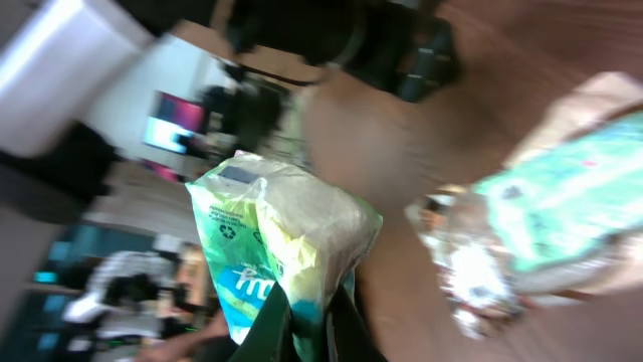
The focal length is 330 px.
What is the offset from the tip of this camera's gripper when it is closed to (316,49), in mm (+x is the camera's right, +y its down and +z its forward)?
(-1, -138, 163)

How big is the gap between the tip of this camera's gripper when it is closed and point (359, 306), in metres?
0.414

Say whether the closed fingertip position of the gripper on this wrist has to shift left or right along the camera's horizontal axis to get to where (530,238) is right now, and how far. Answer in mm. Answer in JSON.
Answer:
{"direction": "right", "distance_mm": 165}

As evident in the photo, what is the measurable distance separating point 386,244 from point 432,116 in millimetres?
194

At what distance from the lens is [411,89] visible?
0.272 meters

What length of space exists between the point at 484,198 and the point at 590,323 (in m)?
0.116

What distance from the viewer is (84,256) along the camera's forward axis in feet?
10.926

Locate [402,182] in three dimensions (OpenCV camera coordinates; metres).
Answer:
(0.122, 0.004, 0.476)

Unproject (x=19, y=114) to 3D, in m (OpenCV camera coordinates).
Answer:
(-0.248, -0.054, 0.268)

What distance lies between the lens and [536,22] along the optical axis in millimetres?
358

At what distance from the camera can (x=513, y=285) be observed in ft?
0.890

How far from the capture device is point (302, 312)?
0.241 ft

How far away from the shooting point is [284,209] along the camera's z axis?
0.291 ft

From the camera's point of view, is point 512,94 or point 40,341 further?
point 40,341

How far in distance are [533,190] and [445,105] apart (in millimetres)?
220

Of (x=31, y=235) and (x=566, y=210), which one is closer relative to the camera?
(x=566, y=210)

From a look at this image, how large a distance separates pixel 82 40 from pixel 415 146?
39.6 cm

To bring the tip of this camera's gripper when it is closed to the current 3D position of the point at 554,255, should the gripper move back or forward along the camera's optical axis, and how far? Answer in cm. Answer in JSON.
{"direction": "forward", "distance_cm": 14.5}

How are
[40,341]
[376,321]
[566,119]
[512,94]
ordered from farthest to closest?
[40,341]
[376,321]
[512,94]
[566,119]

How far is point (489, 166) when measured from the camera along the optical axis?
35.4 centimetres

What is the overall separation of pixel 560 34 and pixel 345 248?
14.97 inches

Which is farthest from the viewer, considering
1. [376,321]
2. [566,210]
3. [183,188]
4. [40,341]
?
[40,341]

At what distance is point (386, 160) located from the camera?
52.5 centimetres

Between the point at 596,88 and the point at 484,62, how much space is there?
0.143 m

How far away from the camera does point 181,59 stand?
12.188ft

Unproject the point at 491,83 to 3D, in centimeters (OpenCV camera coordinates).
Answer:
(20.7, -11.4, 38.6)

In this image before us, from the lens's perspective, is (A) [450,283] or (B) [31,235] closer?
(A) [450,283]
